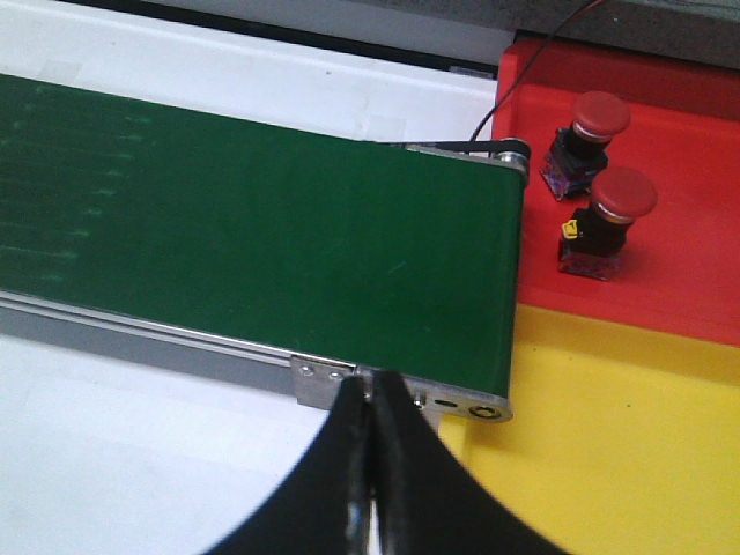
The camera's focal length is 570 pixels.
How far ahead of the fingertips, along the approach axis, is the yellow tray at (615,459)?
Options: 75.0 cm | 36.3 cm | 17.5 cm
=> 17.5 cm
For the next grasp on the red button at (599,112), shift left or shift right?
Options: right | left
=> right
how far to strafe and how far to raise or lower to aim at the yellow tray at (615,459)
Options: 14.0 cm to the right, 15.2 cm down | 14.0 cm to the right, 15.2 cm up | 14.0 cm to the left, 15.2 cm down | 14.0 cm to the left, 15.2 cm up
=> 14.0 cm to the right, 15.2 cm down
Is the red tray at (676,286) left or right of the gripper, and by how much?
Options: 21.0 cm to the left | 21.0 cm to the right
=> 21.0 cm to the right
how far forward along the gripper's axis is the red button at (599,112) relative to the finger tips
Options: 44.2 cm | 29.1 cm
=> 29.1 cm
In the end effector frame, what up/down move lines me up with the red button at (599,112)?
Options: 3.2 cm down | 3.2 cm up
=> 3.2 cm up
How far to go forward till I'm level with the red tray at (676,286)?
Options: 27.0 cm | 13.7 cm
=> 27.0 cm
